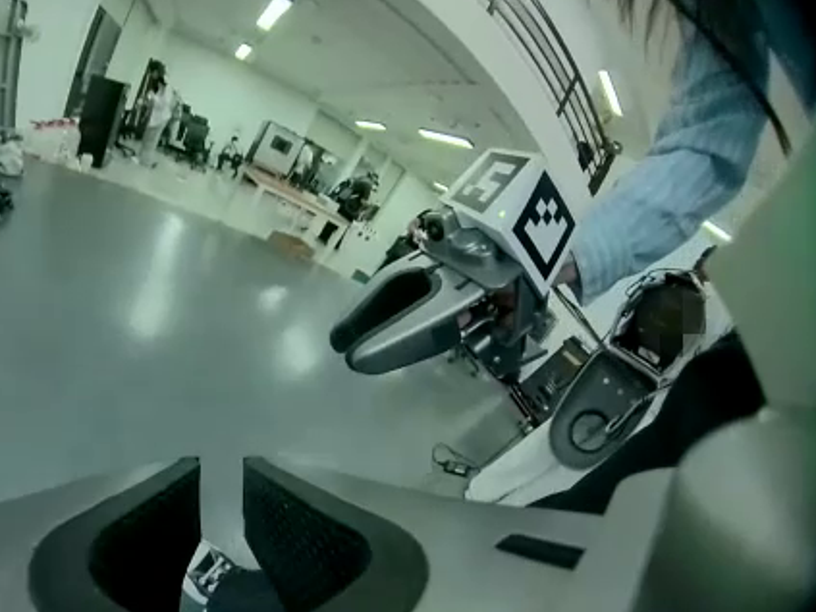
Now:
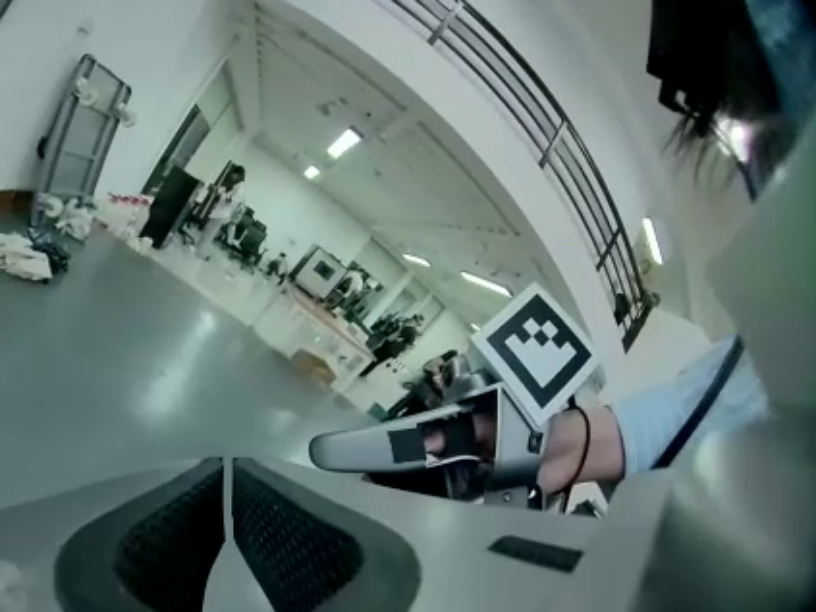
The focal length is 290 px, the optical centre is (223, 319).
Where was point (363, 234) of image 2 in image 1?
[310, 108]
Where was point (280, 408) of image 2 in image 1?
[268, 289]
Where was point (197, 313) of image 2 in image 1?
[161, 217]
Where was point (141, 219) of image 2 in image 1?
[73, 140]
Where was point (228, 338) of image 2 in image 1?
[200, 235]
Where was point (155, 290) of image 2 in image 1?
[109, 205]
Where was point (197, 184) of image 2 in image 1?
[123, 88]
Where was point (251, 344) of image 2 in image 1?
[225, 235]
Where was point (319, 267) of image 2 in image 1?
[275, 142]
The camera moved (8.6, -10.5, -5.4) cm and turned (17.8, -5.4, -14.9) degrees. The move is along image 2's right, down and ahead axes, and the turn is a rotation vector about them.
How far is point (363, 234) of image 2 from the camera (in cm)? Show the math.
In image 1: (310, 108)
Lens distortion: too large to triangulate
Depth ≈ 632.0 cm
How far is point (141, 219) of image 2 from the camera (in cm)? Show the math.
In image 1: (73, 140)
Lens distortion: too large to triangulate
Depth ≈ 374.5 cm
